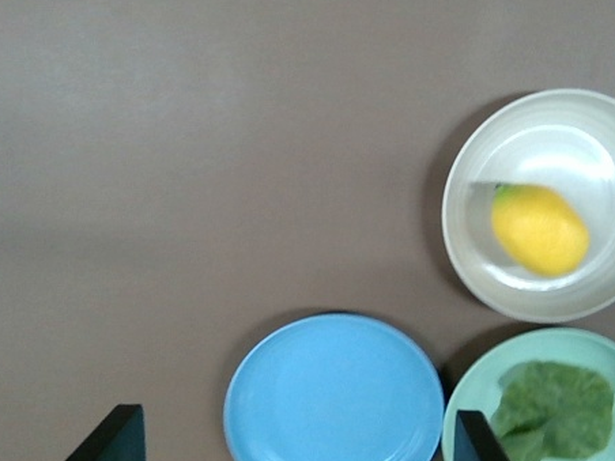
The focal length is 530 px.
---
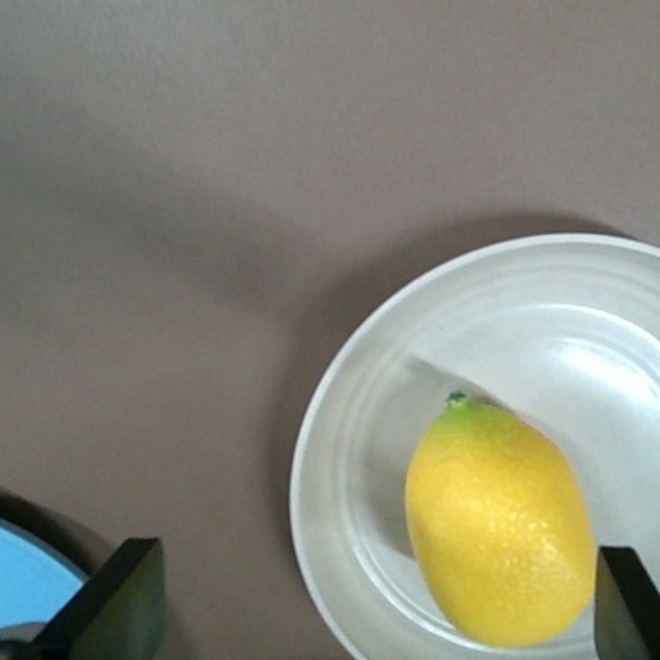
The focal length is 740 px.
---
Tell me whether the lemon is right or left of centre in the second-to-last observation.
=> Right.
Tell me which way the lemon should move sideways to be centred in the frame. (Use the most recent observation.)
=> Left.
